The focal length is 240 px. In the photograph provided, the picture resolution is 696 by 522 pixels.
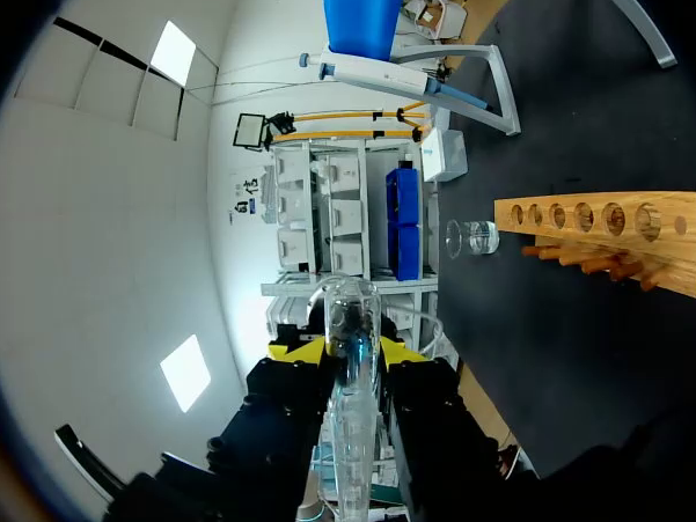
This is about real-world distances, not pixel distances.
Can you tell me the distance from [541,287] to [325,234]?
2046 mm

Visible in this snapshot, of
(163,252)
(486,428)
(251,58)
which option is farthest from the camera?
(251,58)

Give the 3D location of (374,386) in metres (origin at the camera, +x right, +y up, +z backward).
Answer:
(0.013, -0.065, -0.115)

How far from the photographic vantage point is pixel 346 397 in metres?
0.116

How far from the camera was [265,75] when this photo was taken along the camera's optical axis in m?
2.045

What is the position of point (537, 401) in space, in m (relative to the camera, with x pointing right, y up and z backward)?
(0.267, -0.205, -0.224)

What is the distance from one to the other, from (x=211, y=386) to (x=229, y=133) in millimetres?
2821

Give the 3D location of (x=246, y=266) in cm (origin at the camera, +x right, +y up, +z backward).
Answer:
(-110.0, -6.9, -248.1)

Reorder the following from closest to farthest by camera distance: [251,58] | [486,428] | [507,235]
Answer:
1. [507,235]
2. [486,428]
3. [251,58]

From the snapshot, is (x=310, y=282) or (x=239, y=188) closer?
(x=310, y=282)

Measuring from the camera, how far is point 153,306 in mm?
1515

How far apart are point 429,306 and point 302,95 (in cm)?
245.3

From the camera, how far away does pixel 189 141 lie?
187.2 centimetres

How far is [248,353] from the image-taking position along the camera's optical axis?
272.7 centimetres

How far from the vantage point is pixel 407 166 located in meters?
1.760

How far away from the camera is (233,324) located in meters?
2.647

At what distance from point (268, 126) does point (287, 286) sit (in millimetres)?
1254

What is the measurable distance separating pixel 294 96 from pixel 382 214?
1567 millimetres

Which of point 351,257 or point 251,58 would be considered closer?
point 351,257

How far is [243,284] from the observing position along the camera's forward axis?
99.41 inches

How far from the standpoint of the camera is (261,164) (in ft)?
7.388

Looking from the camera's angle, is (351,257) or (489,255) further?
(351,257)

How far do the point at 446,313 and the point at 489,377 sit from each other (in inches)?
11.10
